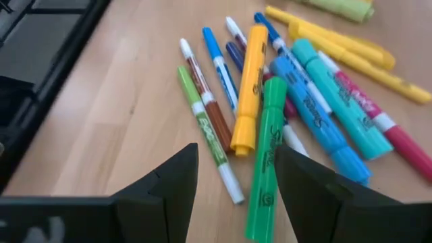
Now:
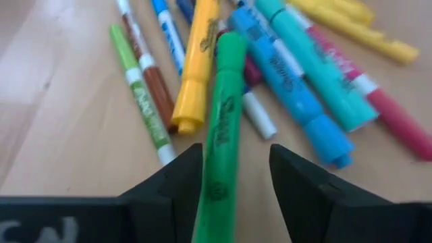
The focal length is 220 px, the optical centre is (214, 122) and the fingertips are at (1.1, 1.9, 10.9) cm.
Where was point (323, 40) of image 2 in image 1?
[349, 83]
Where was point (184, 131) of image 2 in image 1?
[240, 155]
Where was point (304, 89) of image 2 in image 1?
[331, 125]
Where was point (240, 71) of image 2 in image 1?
[281, 108]
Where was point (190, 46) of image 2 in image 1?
[242, 89]
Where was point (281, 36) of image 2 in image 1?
[313, 79]
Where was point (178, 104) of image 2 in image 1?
[235, 134]
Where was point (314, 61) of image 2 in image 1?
[340, 102]
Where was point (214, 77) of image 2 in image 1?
[261, 113]
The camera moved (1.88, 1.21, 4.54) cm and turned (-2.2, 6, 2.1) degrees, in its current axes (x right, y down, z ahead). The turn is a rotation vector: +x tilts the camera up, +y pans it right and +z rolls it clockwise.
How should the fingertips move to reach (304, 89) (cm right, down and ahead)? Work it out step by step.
Match in image 1: (331, 125)
Lens distortion: small
Without the rotation = (331, 125) rotated by (2.2, -6, -2.1) degrees = (303, 113)
Shift in y = 113 - 89 = 24 px
Pixels from centre = 113 - 122 = -9 px
Depth = (focal length * move down - pixels from centre * move ahead) / shift = (220 * 1.21 - (-9) * 4.54) / 24 = (266.2 - (-40.86)) / 24 = 307.06 / 24 = 12.8 cm
Right of the camera = (x - centre x) * depth / focal length = (304 - 214) * 12.8 / 220 = 5.2 cm
Down from the camera = (y - centre y) * depth / focal length = (89 - 122) * 12.8 / 220 = -1.9 cm
From the fingertips = (right, down, depth) - fingertips = (5.2, -1.9, 12.8) - (1.1, 1.9, 10.9) = (4.1, -3.8, 1.9) cm
Between the fingers? no
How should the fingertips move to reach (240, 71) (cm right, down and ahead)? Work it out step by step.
Match in image 1: (281, 108)
Lens distortion: small
Without the rotation = (281, 108) rotated by (2.2, -6, -2.1) degrees = (256, 98)
Shift in y = 98 - 71 = 27 px
Pixels from centre = 98 - 122 = -24 px
Depth = (focal length * move down - pixels from centre * move ahead) / shift = (220 * 1.21 - (-24) * 4.54) / 27 = (266.2 - (-108.96)) / 27 = 375.16 / 27 = 13.9 cm
Right of the camera = (x - centre x) * depth / focal length = (240 - 214) * 13.9 / 220 = 1.6 cm
Down from the camera = (y - centre y) * depth / focal length = (71 - 122) * 13.9 / 220 = -3.2 cm
From the fingertips = (right, down, depth) - fingertips = (1.6, -3.2, 13.9) - (1.1, 1.9, 10.9) = (0.5, -5.1, 3.0) cm
Between the fingers? no
